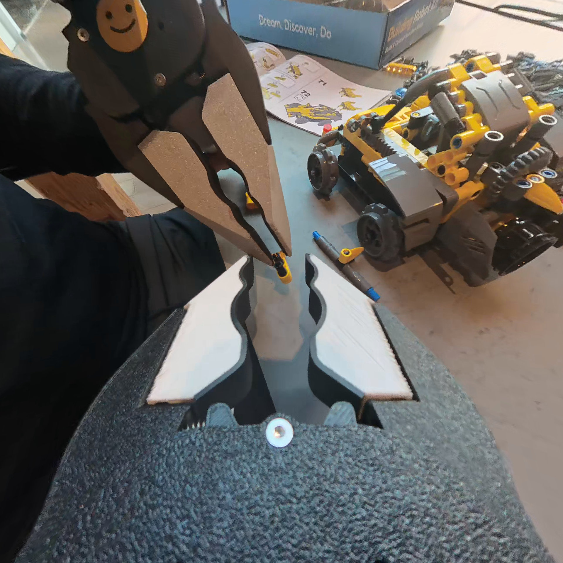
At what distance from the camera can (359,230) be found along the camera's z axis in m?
0.177

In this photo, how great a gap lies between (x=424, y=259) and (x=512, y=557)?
6.53 inches

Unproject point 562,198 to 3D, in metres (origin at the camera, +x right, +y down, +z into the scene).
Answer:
(0.224, -0.066, 0.188)

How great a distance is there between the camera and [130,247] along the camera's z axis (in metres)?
0.307

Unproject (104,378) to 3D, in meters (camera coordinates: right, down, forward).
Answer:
(-0.158, 0.087, 0.211)

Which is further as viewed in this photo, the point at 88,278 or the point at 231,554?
the point at 88,278

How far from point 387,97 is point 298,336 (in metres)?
0.328

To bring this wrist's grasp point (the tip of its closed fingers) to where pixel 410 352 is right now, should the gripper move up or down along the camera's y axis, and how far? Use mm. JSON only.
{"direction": "down", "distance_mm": 37}

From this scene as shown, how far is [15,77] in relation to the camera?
0.225 meters

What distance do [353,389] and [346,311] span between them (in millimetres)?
33

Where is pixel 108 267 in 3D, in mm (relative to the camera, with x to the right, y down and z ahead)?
(-181, -15, 247)

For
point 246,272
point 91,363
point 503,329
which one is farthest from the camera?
point 91,363

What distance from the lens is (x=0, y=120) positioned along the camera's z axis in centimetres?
23.6

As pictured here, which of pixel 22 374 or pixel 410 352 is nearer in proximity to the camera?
pixel 410 352

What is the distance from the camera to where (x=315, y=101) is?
30.4 cm

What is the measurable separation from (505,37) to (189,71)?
528 mm

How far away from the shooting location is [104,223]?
13.32 inches

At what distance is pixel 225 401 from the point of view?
0.069 m

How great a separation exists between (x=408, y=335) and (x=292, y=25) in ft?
1.685

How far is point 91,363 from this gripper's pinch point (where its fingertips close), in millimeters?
189

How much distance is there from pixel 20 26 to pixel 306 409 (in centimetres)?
578.3

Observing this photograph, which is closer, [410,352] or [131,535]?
[131,535]

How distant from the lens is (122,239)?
31.1 cm

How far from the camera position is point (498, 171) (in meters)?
0.125

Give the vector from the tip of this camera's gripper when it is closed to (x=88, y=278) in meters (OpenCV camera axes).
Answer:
(-0.180, 0.011, 0.068)

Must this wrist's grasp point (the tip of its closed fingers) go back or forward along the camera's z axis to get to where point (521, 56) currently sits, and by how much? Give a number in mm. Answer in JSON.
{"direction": "forward", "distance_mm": 147}

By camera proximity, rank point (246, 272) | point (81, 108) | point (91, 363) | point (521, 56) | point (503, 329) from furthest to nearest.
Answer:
point (521, 56) → point (81, 108) → point (91, 363) → point (503, 329) → point (246, 272)
